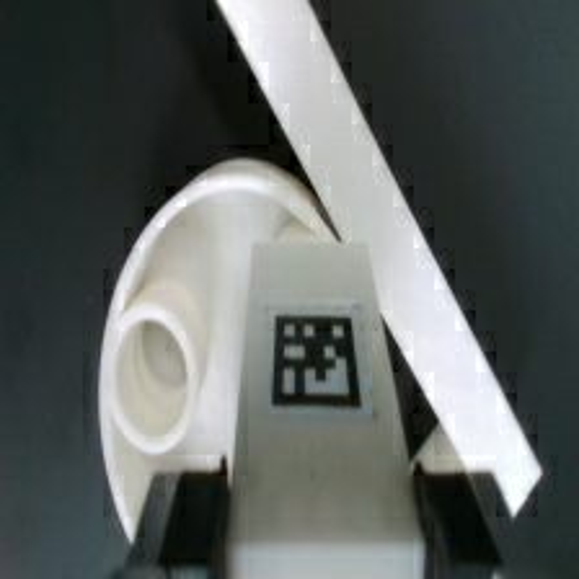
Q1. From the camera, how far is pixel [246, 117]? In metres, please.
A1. 0.161

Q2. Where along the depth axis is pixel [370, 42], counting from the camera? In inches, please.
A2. 6.2

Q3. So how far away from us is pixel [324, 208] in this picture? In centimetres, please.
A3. 15.3

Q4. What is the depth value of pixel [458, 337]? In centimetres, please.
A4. 14.5

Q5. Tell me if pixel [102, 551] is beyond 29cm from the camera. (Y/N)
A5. N.

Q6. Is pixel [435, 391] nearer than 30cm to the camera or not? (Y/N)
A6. Y.

